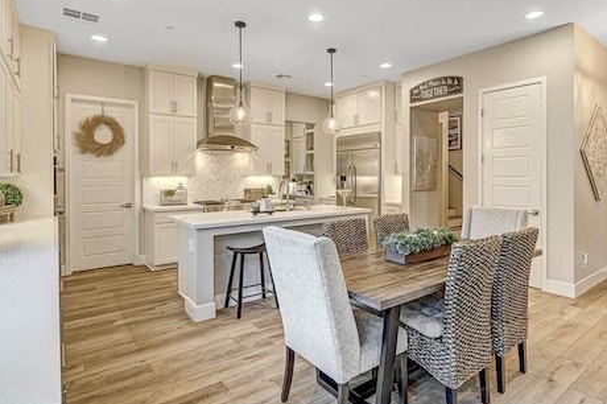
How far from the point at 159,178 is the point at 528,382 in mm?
5248

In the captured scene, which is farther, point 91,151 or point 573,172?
point 91,151

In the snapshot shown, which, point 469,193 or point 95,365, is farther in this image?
point 469,193

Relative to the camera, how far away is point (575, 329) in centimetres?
313

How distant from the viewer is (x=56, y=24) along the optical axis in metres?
4.02

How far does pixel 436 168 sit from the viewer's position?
598cm

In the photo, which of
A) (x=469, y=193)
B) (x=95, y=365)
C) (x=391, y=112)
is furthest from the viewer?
(x=391, y=112)

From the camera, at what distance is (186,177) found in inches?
238

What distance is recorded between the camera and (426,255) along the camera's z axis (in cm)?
251

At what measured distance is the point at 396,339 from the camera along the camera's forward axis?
199 centimetres

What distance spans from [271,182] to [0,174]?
14.4ft

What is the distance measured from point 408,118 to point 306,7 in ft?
8.73

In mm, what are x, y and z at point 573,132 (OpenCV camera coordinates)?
(2818, -724, 3646)

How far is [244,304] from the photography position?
4052 mm

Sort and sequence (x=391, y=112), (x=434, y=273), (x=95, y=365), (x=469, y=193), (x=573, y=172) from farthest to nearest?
(x=391, y=112) > (x=469, y=193) > (x=573, y=172) > (x=95, y=365) > (x=434, y=273)

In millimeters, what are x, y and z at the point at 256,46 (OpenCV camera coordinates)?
(-566, -1934, 4606)

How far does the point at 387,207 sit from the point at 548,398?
4.19 metres

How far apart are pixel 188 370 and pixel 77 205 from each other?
366 centimetres

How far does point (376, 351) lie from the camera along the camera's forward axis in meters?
2.00

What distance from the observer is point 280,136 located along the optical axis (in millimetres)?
6711

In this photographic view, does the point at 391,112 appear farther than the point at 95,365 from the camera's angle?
Yes

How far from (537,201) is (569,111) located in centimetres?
102

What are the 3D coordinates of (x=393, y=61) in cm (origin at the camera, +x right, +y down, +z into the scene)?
(128, -198, 506)
